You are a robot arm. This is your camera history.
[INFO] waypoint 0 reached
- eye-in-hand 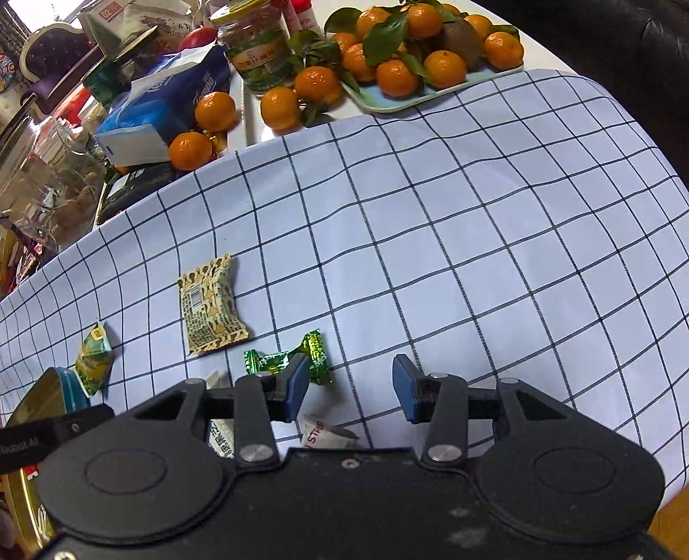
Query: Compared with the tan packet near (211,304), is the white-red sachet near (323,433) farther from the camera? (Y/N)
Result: N
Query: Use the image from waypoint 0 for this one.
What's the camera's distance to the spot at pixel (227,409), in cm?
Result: 9 centimeters or so.
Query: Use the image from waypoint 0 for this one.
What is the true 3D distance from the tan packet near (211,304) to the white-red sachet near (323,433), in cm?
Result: Looks like 11 centimeters.
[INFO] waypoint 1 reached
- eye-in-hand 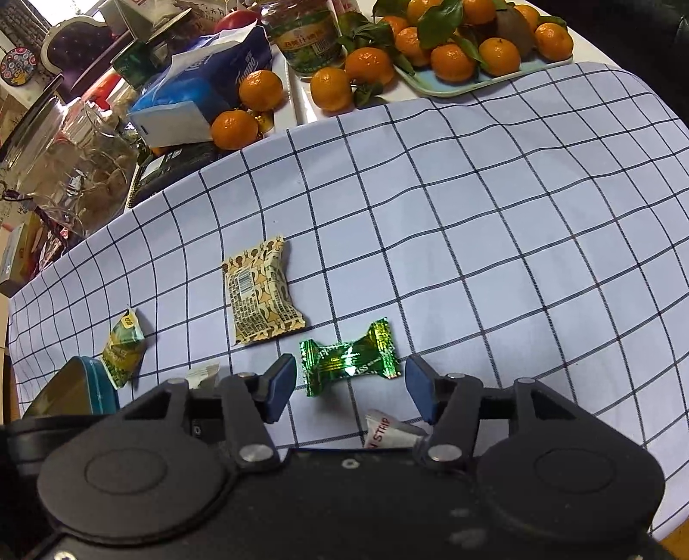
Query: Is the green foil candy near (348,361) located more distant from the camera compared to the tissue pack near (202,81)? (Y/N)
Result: N
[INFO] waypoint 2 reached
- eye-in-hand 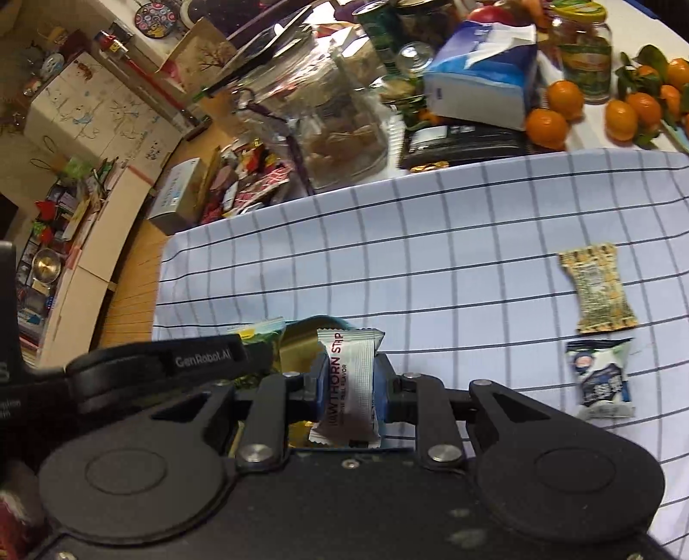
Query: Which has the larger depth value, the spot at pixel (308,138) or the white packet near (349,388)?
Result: It would be the spot at pixel (308,138).
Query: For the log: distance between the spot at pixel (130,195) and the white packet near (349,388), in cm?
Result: I get 213 centimeters.
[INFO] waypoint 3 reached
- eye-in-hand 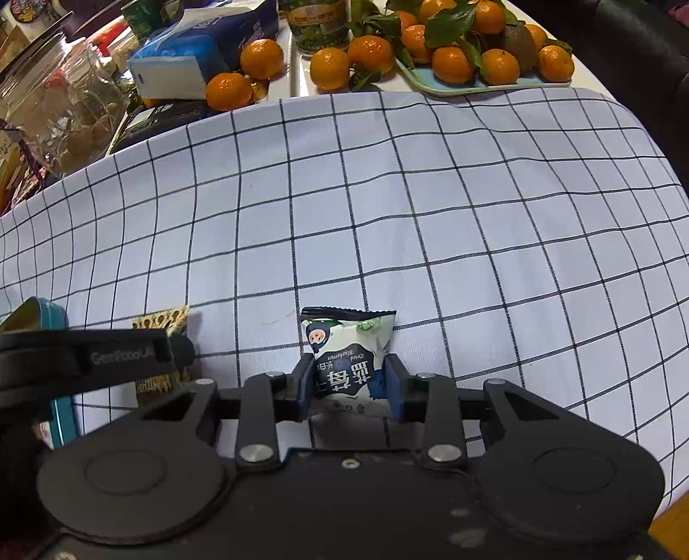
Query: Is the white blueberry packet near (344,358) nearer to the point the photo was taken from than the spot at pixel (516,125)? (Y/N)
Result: Y
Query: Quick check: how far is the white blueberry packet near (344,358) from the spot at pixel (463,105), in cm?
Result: Best guess: 24 centimeters.
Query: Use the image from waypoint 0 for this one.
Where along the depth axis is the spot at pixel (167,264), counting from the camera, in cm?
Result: Around 26 centimeters.
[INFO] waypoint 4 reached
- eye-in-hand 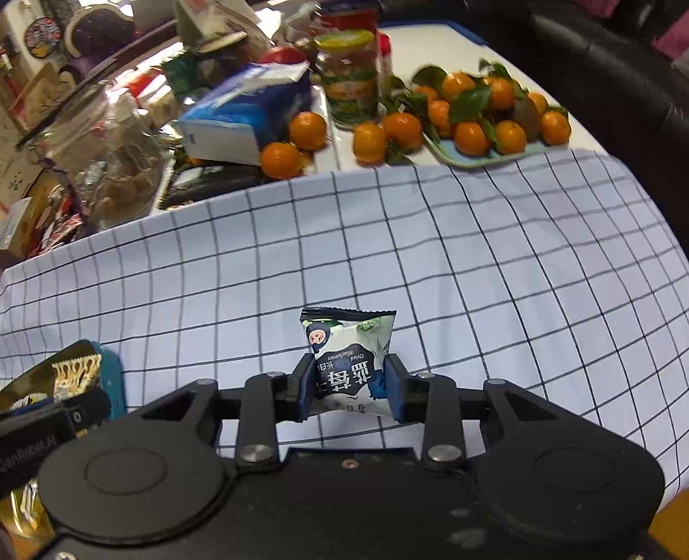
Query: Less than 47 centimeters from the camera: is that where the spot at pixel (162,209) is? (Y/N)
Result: Y
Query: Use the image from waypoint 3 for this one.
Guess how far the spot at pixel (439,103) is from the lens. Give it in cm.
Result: It's about 24 centimeters away.
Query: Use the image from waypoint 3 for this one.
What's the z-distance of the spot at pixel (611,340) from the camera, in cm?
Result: Roughly 16 centimeters from the viewpoint.
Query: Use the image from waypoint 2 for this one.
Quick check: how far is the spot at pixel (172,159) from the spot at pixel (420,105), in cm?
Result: Around 231 centimeters, point to point.
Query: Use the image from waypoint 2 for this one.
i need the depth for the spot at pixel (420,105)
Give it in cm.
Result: 32 centimeters, roughly.
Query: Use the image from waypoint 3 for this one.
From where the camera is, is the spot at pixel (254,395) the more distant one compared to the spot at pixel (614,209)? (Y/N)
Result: N
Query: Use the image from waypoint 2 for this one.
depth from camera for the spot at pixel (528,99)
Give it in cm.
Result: 24 centimeters.
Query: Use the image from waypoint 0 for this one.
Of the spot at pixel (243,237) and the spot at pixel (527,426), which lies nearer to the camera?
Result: The closer one is the spot at pixel (527,426).
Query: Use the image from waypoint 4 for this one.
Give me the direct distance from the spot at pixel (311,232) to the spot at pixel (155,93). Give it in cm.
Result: Just about 44 centimeters.
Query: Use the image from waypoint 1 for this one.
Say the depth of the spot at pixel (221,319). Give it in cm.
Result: 22 centimeters.
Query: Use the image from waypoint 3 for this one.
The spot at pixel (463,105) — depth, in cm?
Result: Estimated at 24 centimeters.
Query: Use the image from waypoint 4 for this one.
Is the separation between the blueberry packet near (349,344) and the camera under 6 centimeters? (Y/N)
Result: N
